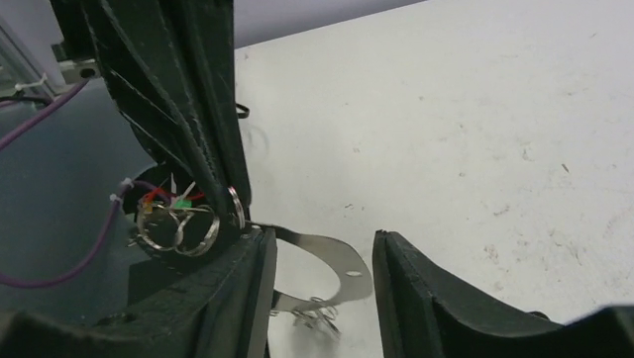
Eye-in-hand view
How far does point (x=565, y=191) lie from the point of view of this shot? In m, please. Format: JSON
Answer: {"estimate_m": 0.436}
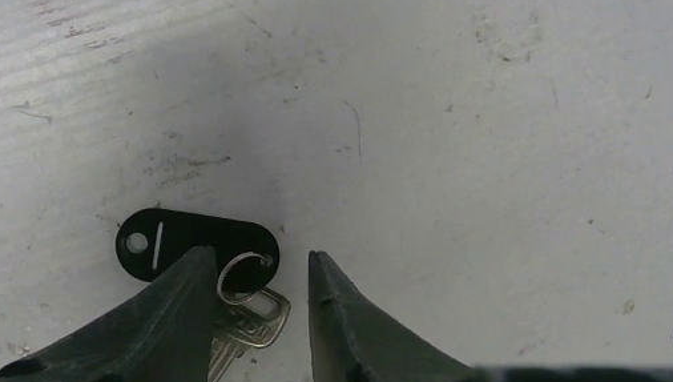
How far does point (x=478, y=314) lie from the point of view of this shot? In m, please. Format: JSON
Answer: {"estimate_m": 0.204}
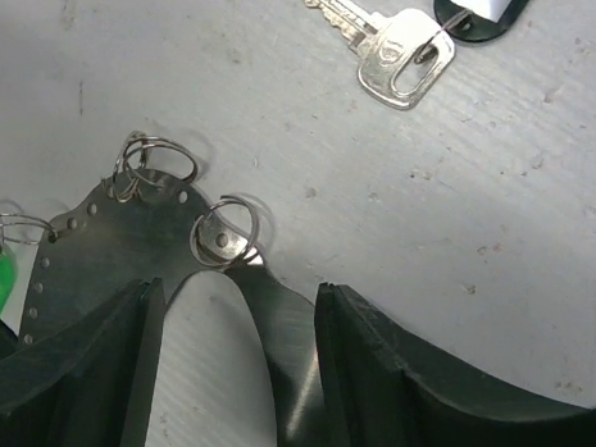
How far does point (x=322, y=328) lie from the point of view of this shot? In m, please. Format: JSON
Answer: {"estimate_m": 0.142}
